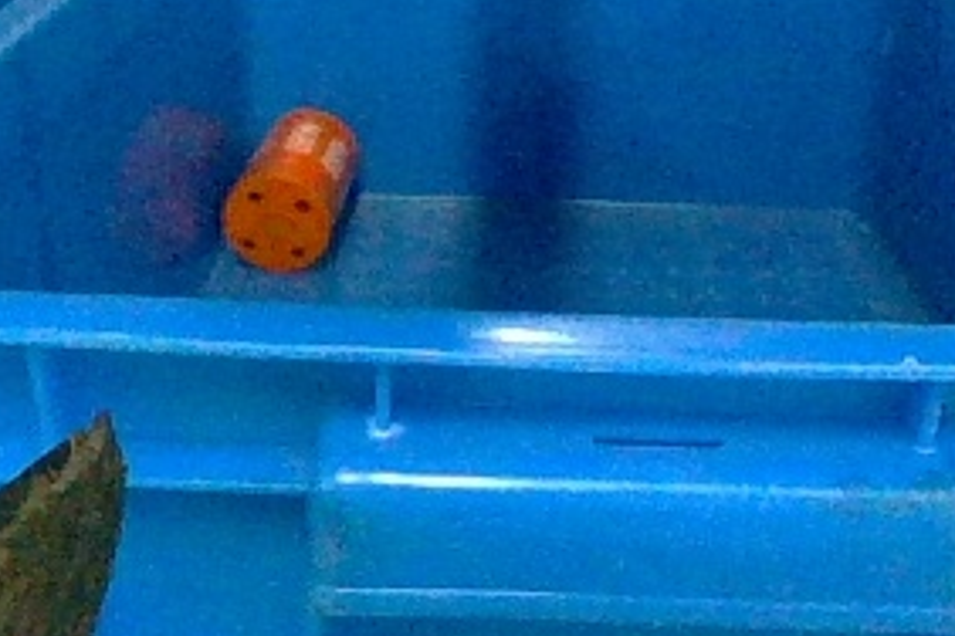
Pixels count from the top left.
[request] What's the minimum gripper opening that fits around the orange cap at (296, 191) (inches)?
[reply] Approximately 1.7 inches
